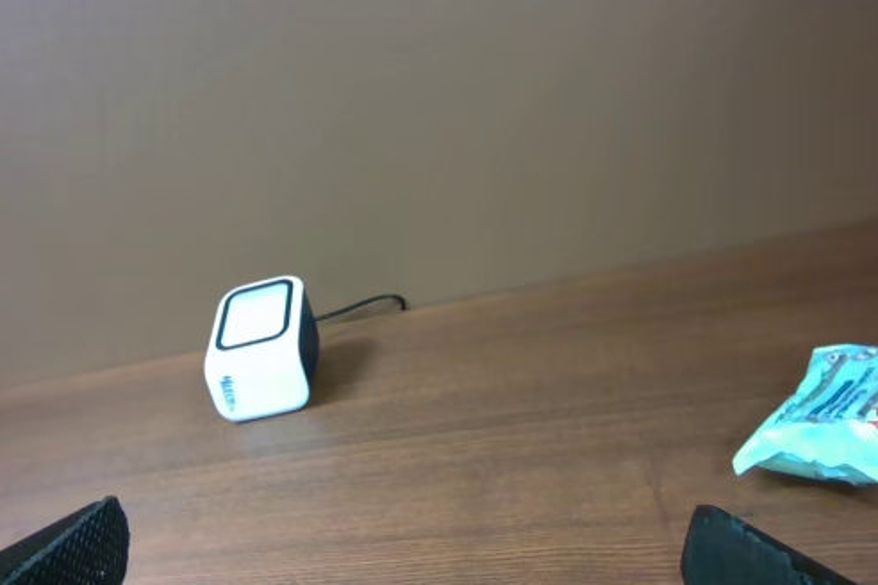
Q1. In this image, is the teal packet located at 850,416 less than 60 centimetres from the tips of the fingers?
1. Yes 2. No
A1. 1

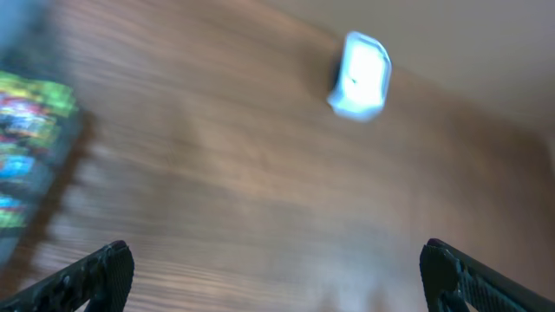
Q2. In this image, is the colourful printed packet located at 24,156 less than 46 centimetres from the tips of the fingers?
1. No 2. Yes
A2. 2

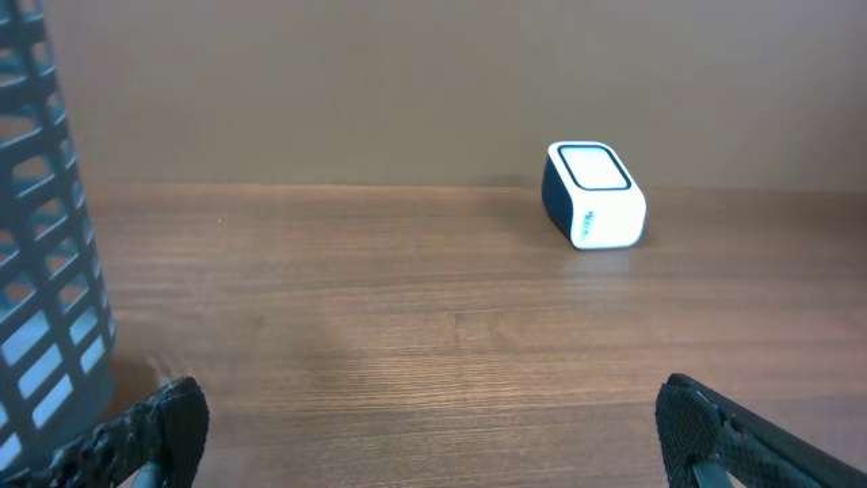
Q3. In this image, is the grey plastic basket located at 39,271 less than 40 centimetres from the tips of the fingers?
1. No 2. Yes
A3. 2

